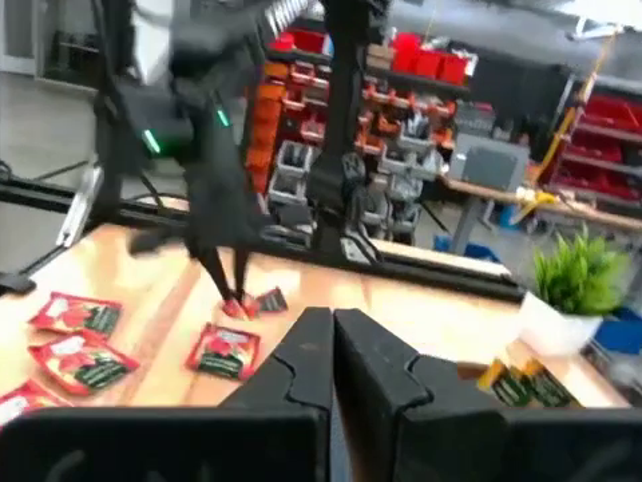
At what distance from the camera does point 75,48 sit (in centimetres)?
427.8

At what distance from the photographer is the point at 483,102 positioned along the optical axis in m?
4.392

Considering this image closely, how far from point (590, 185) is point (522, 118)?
1066 millimetres

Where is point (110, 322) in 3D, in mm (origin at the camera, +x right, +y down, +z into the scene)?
(-220, 85, 436)

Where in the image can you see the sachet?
(242, 307)

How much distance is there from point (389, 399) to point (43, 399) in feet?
1.190

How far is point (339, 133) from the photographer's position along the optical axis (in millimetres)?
628

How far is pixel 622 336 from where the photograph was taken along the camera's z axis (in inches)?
97.17

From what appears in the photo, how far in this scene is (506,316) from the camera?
67.7cm

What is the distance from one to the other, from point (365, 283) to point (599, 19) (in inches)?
195.41

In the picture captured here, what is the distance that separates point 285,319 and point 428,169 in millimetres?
1801

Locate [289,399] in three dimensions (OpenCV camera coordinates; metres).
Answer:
(-0.004, 0.022, 0.060)

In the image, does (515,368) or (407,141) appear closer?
(515,368)

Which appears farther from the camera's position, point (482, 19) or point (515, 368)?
point (482, 19)

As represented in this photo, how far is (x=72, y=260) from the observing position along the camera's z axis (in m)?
0.536

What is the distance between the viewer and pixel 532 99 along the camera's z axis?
438.5 centimetres

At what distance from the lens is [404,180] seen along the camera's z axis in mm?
2189

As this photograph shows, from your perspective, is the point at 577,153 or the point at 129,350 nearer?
the point at 129,350
